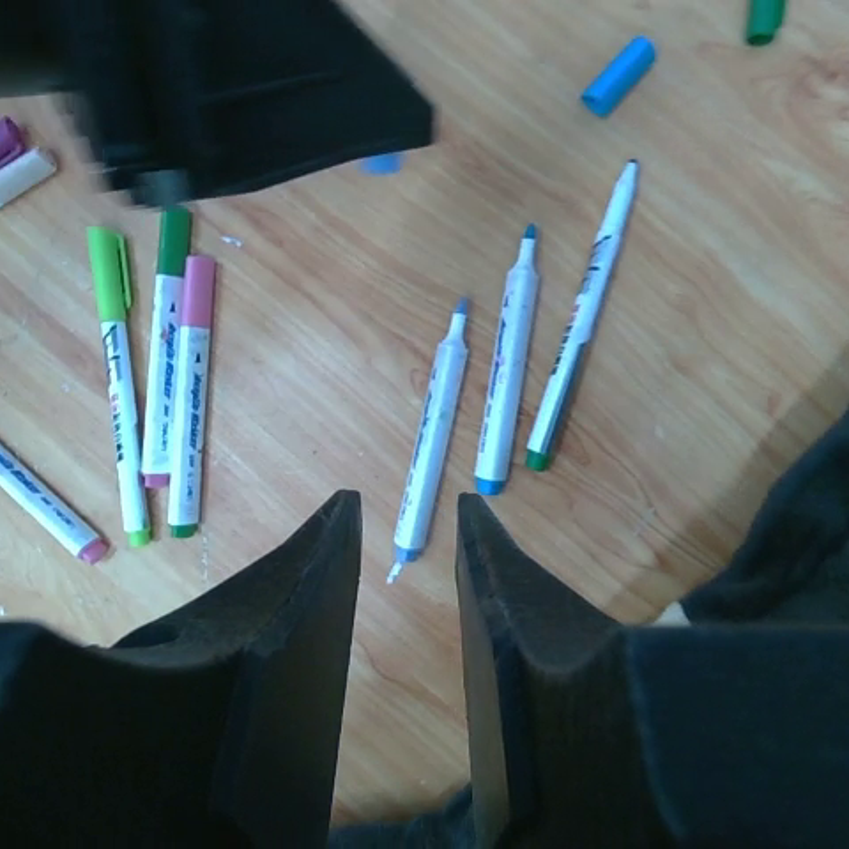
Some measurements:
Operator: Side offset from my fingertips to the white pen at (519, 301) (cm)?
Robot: 3.9 right
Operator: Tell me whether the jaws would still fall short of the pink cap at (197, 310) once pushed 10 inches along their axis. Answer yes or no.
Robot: no
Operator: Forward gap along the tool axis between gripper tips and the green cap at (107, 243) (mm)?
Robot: 170
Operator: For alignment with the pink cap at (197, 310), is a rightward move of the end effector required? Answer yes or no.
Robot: no
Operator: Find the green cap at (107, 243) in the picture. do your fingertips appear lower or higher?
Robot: lower
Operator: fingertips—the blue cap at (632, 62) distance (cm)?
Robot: 21.6
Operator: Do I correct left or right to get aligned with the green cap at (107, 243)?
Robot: left
